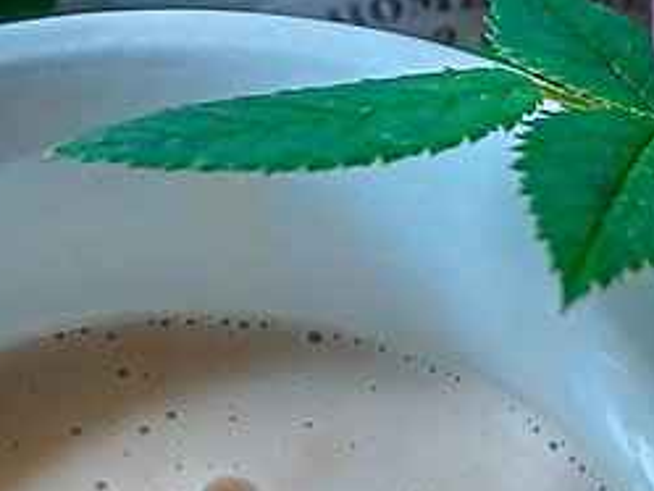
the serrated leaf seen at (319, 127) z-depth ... 31.1 centimetres
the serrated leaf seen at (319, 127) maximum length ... 4.1 centimetres
